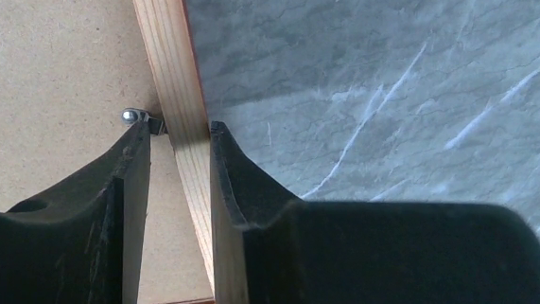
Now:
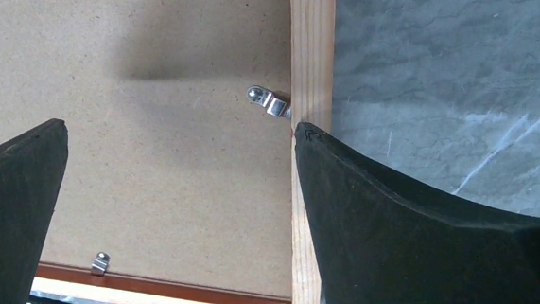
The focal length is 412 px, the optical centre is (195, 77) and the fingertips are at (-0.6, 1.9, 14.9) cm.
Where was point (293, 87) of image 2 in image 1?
[162, 103]
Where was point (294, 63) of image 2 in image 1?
[158, 80]
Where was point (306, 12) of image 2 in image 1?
[156, 27]
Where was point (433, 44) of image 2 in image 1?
[288, 34]
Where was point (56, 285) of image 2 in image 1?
out of view
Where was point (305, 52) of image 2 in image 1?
[166, 68]
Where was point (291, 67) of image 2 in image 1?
[156, 84]
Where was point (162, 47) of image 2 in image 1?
[17, 87]
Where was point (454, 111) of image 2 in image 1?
[320, 93]
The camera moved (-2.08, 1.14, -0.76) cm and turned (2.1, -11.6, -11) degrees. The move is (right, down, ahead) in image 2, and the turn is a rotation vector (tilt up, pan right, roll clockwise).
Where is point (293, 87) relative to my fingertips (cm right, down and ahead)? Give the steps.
Match in image 1: (162, 103)
Lens distortion: small
Without the rotation = (162, 103) rotated by (-2.1, 11.6, 11) degrees = (239, 119)
Parallax in x = 239 - 293 = -54 px
Pixels from centre = 239 - 195 = 44 px
Depth = (focal length * move right - pixels from centre * move ahead) / parallax = (412 * (-2.08) - 44 * (-0.76)) / (-54) = (-856.96 - (-33.44)) / (-54) = -823.52 / (-54) = 15.3 cm
Right of the camera = (x - centre x) * depth / focal length = (293 - 195) * 15.3 / 412 = 3.6 cm
Down from the camera = (y - centre y) * depth / focal length = (87 - 77) * 15.3 / 412 = 0.4 cm
From the fingertips = (right, down, depth) - fingertips = (3.6, 0.4, 15.3) - (-0.6, 1.9, 14.9) = (4.2, -1.5, 0.4) cm
Is that point where the fingertips would close? maybe
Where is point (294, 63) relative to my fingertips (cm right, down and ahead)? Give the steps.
Match in image 1: (158, 80)
Lens distortion: small
Without the rotation = (158, 80) rotated by (-2.1, 11.6, 11) degrees = (240, 96)
Parallax in x = 240 - 294 = -54 px
Pixels from centre = 240 - 195 = 45 px
Depth = (focal length * move right - pixels from centre * move ahead) / parallax = (412 * (-2.08) - 45 * (-0.76)) / (-54) = (-856.96 - (-34.2)) / (-54) = -822.76 / (-54) = 15.2 cm
Right of the camera = (x - centre x) * depth / focal length = (294 - 195) * 15.2 / 412 = 3.7 cm
Down from the camera = (y - centre y) * depth / focal length = (63 - 77) * 15.2 / 412 = -0.5 cm
From the fingertips = (right, down, depth) - fingertips = (3.7, -0.5, 15.2) - (-0.6, 1.9, 14.9) = (4.3, -2.4, 0.3) cm
Is that point where the fingertips would close? no
